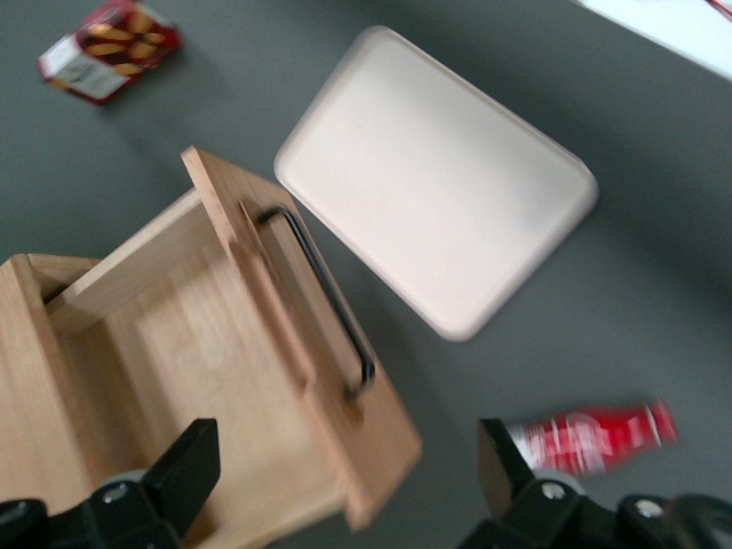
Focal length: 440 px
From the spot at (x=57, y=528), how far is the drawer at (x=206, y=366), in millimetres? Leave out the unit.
350

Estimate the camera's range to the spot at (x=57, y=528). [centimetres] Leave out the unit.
10

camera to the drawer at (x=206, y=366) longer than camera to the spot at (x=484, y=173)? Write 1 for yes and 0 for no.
0

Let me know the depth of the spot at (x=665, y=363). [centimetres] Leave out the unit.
50

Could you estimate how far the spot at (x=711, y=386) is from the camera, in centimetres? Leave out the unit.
48

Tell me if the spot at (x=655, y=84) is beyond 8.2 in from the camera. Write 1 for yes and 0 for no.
1

